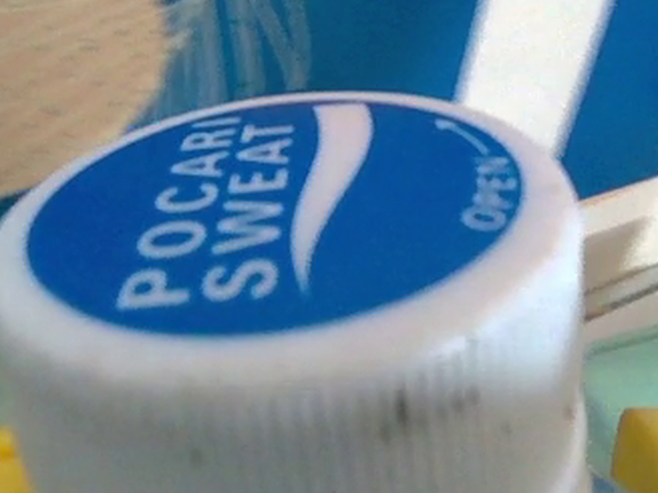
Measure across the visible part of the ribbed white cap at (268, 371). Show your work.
True size ~ 4.4 cm
Edges: (10, 380), (579, 361)
Apparent size = sqrt((579 - 10)**2 + (380 - 361)**2) = 569 px
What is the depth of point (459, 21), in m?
0.520
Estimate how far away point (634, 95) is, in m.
0.681
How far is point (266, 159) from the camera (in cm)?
7.7
